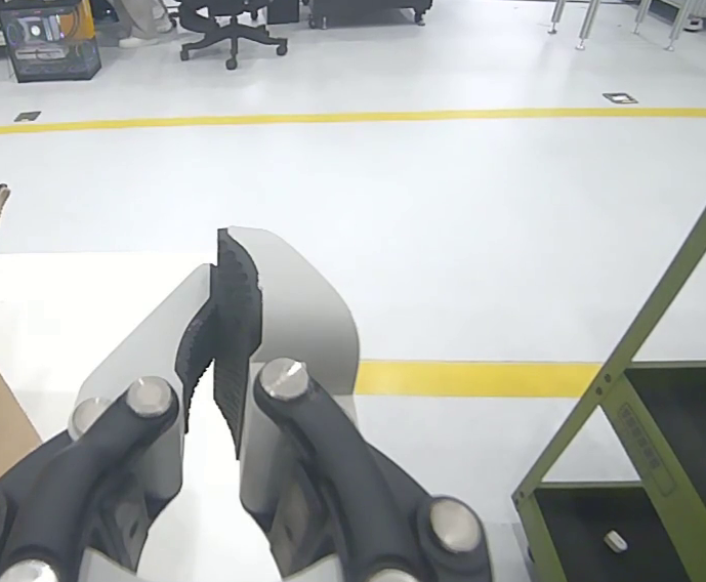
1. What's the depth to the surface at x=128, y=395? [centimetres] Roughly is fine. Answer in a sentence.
The distance between the lens and the surface at x=128, y=395 is 8 centimetres.
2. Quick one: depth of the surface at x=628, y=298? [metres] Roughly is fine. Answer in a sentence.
In this image, the depth of the surface at x=628, y=298 is roughly 1.51 metres.
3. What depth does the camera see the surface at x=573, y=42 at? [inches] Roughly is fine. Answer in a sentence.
The depth of the surface at x=573, y=42 is 124 inches.
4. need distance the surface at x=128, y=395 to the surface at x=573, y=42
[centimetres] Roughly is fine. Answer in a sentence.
The straight-line distance between the surface at x=128, y=395 and the surface at x=573, y=42 is 365 centimetres.
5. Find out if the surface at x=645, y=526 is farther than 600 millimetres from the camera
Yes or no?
Yes.
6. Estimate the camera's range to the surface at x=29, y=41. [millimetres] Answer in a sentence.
From where the picture was taken, the surface at x=29, y=41 is about 2355 millimetres away.
